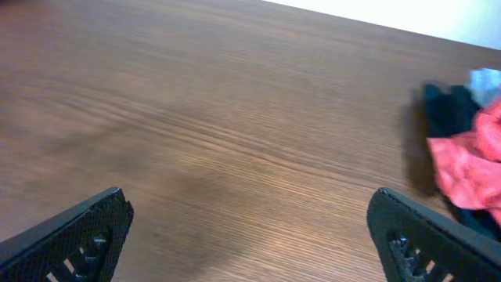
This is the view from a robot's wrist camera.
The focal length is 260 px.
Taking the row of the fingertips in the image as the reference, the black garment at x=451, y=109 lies above it.
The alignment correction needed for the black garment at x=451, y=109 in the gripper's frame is 0.259 m to the right and 0.027 m down.
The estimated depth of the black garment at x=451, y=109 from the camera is 0.323 m.
